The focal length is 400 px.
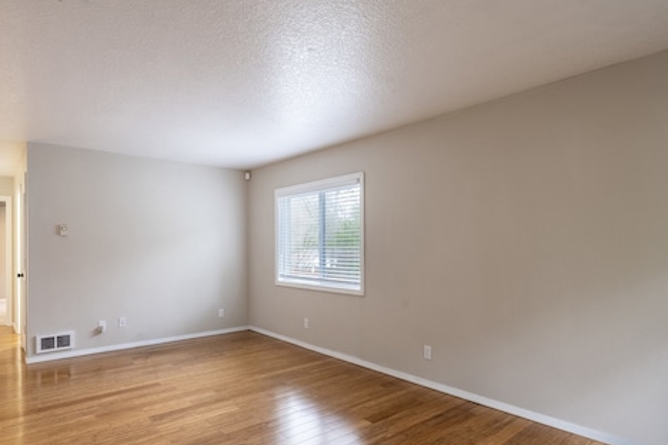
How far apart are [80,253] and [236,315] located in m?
2.39

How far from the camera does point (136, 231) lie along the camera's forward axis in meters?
5.13

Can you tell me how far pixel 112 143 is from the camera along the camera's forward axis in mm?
4556

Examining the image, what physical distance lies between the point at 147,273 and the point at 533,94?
4.81 meters

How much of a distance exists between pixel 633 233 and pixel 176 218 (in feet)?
16.5

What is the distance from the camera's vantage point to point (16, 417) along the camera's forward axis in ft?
9.45

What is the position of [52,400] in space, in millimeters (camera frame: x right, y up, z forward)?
(-2455, -1545, 3237)

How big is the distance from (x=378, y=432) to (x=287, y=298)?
290 centimetres

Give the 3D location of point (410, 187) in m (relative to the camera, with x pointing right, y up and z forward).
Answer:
(0.75, 0.34, 4.07)

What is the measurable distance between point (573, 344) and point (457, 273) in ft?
3.33

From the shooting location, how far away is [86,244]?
4.71 meters

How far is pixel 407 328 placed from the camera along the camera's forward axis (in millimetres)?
4021

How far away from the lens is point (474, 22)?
2291mm

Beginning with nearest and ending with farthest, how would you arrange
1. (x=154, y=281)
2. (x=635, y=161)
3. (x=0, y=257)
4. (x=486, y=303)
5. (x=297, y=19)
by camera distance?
(x=297, y=19), (x=635, y=161), (x=486, y=303), (x=154, y=281), (x=0, y=257)

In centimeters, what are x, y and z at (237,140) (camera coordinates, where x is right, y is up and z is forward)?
(-111, 93, 452)

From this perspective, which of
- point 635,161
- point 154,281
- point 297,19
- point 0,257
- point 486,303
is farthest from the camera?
point 0,257

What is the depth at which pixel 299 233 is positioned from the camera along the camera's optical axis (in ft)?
17.9

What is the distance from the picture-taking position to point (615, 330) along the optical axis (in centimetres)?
279

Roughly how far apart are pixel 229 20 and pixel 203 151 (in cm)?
311

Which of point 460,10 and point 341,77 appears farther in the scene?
point 341,77

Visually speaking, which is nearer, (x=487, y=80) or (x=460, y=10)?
(x=460, y=10)

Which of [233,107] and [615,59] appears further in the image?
[233,107]

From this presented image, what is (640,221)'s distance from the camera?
8.99 feet
